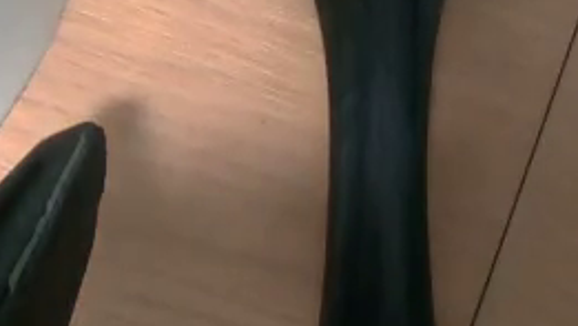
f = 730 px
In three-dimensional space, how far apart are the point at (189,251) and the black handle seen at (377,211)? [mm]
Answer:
Looks like 42 mm.
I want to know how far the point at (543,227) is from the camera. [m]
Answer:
Its depth is about 0.143 m.
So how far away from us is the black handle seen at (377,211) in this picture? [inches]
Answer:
Roughly 5.3 in from the viewpoint.
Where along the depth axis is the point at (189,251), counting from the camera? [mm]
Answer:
The depth is 151 mm.
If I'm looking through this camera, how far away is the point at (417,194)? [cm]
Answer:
Approximately 13.8 cm.
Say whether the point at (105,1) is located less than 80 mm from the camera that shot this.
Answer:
No
